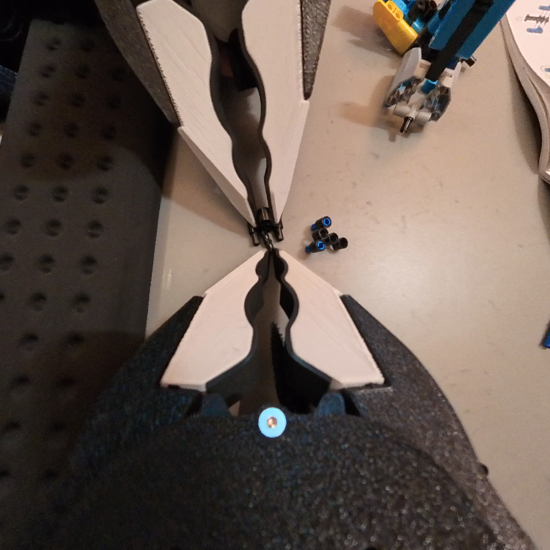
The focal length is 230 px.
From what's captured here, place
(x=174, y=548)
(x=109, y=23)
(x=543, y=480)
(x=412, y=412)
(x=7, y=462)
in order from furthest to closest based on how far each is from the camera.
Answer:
(x=543, y=480) → (x=7, y=462) → (x=109, y=23) → (x=412, y=412) → (x=174, y=548)

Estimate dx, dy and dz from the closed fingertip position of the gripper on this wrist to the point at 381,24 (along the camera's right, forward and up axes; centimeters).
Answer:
(8.1, 2.2, 17.3)

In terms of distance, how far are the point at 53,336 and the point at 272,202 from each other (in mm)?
141

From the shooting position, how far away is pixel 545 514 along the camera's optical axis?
0.134 m

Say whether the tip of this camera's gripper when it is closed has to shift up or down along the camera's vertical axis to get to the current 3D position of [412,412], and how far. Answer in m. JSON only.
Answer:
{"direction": "down", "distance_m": 0.049}

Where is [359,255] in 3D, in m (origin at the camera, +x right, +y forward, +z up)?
(0.058, 0.158, 0.013)

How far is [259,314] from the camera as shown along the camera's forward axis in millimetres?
150

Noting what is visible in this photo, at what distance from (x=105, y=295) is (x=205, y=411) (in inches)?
4.33

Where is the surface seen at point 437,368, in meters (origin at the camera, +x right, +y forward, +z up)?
(0.103, 0.147, -0.060)

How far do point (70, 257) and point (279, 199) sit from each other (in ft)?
0.411

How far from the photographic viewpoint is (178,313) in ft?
0.285

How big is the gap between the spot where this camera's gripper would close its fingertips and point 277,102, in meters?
0.079

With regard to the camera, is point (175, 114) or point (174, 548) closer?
point (174, 548)

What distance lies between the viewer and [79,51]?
15.5cm

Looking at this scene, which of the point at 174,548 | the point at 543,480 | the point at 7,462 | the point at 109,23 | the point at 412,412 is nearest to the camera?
the point at 174,548

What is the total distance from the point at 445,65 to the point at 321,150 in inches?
3.30

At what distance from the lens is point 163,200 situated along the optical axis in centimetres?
16.1

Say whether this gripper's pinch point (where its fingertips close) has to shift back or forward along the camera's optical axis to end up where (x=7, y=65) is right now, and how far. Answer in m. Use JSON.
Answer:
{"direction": "forward", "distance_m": 0.030}

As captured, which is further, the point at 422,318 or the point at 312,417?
the point at 422,318

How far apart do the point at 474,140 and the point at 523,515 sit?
0.801 ft

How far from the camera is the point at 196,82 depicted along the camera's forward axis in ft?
0.337

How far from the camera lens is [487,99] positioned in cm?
18.0

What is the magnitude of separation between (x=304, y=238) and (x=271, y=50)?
0.314 feet

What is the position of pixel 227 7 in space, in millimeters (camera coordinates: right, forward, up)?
(-22, 106, 123)

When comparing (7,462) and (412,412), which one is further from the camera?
(7,462)

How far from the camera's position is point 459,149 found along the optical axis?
6.81 inches

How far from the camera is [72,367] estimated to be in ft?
0.403
